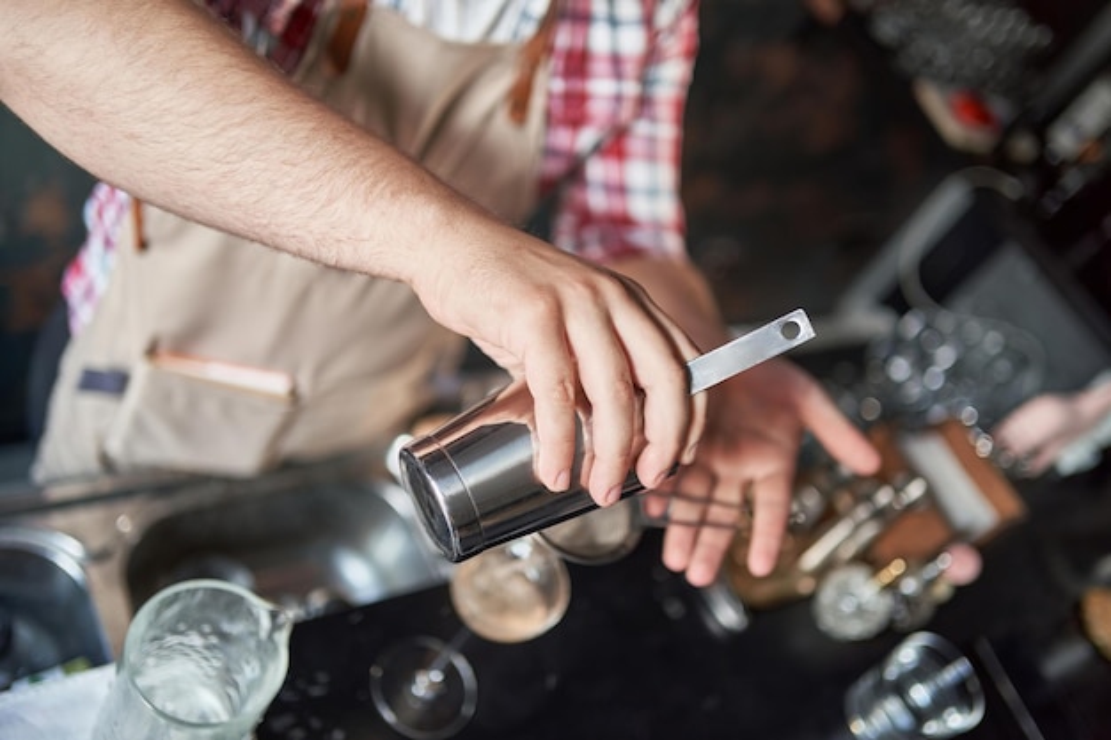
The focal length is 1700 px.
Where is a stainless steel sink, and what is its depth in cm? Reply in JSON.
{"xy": [293, 549], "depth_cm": 180.7}
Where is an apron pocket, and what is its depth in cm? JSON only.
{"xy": [194, 425], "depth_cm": 175.3}
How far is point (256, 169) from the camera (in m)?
1.36
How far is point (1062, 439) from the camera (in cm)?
218.5
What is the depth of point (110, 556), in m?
1.63
